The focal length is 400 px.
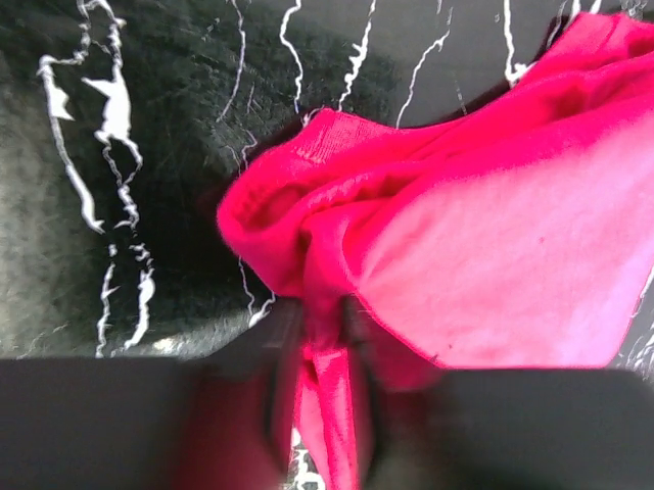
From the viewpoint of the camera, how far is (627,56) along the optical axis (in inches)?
7.32

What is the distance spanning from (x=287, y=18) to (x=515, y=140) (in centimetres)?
9.4

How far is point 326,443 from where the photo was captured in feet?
0.551

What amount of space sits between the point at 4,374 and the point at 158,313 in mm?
100

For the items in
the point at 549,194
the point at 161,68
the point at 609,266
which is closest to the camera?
the point at 161,68

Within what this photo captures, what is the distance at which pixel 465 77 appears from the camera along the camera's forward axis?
159 mm

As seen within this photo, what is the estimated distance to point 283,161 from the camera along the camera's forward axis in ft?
0.413

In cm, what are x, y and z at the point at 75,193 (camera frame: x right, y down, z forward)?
(-6.7, -1.5, 10.5)

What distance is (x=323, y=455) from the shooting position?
17.9cm

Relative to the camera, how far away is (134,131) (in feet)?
0.351

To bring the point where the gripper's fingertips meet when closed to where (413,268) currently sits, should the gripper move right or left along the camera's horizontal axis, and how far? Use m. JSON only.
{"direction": "right", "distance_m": 0.034}

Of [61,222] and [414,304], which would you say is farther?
[414,304]

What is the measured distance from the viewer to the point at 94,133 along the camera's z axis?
0.103 m

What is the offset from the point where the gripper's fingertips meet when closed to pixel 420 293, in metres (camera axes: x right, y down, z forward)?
(0.039, -0.001, 0.011)

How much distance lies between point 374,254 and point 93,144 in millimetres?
88

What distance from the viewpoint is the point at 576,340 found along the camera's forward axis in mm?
219

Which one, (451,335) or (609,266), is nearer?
(451,335)

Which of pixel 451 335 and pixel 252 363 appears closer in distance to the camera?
pixel 252 363

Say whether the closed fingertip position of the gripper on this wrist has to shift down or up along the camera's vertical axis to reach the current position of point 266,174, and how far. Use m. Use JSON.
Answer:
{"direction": "up", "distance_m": 0.043}

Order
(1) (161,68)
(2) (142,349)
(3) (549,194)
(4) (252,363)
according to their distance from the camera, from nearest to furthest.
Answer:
(4) (252,363) < (1) (161,68) < (2) (142,349) < (3) (549,194)

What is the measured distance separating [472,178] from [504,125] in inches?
1.57

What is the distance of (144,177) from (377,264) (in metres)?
0.078

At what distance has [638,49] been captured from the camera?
7.35 inches

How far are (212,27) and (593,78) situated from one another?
15.9cm

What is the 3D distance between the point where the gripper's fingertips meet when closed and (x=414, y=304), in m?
0.039

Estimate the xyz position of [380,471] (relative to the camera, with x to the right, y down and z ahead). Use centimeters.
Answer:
(0.9, 3.7, 6.6)

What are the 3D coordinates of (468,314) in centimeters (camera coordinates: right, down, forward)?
(6.3, 3.0, 17.9)
